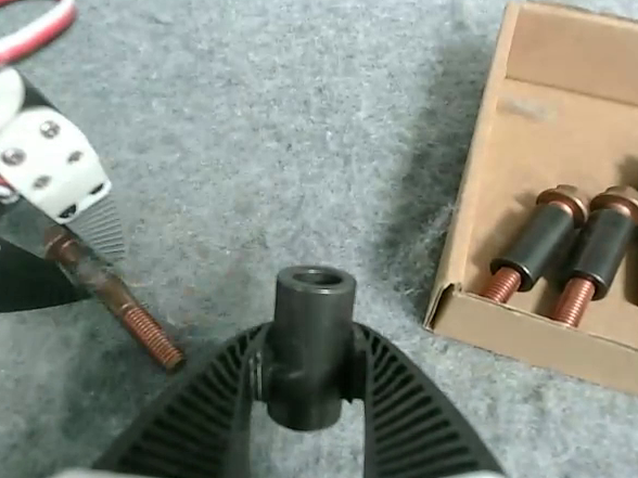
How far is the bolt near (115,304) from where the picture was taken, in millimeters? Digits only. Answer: 174
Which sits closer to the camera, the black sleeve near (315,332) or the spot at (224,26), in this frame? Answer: black sleeve near (315,332)
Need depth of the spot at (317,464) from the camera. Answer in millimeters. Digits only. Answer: 153
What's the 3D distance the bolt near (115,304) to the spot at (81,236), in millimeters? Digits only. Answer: 27
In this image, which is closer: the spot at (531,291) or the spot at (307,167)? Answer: spot at (531,291)
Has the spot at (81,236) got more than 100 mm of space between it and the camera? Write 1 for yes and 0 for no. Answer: 1
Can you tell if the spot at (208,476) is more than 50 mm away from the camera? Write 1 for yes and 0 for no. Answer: 1
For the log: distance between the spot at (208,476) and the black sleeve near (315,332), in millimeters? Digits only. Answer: 40
